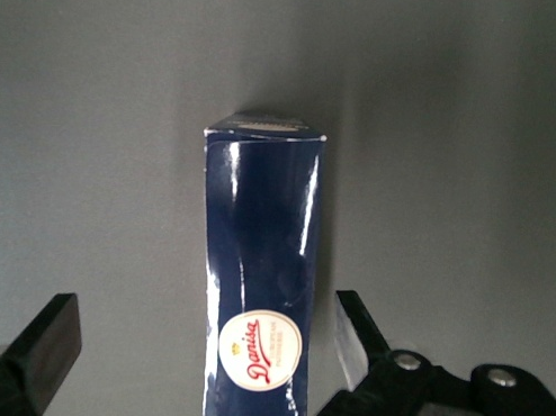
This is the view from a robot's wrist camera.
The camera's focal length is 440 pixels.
Question: Please estimate the fingertips' distance from the box at x=260, y=258. Report lengths in mm. No need to be exact. Leave out the unit.
Answer: 29

